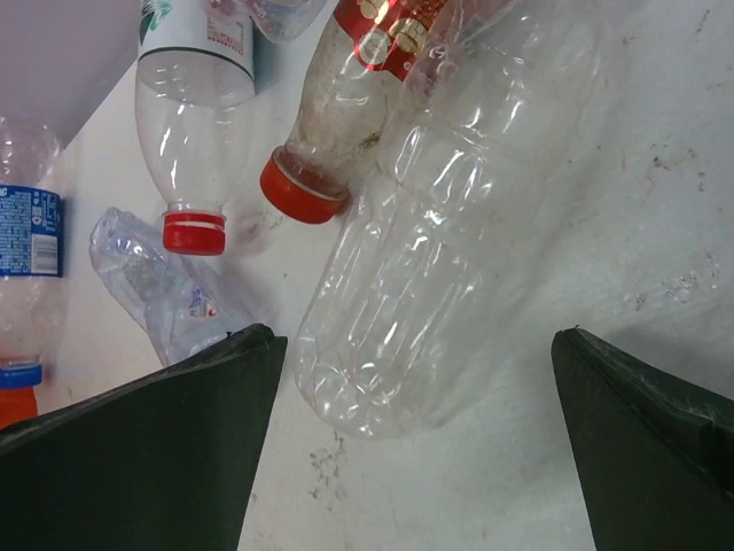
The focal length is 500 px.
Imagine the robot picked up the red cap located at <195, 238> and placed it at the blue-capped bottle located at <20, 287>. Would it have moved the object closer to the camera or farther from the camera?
farther
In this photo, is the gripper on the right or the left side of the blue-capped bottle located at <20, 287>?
right
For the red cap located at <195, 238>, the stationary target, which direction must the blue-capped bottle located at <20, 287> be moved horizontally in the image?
right
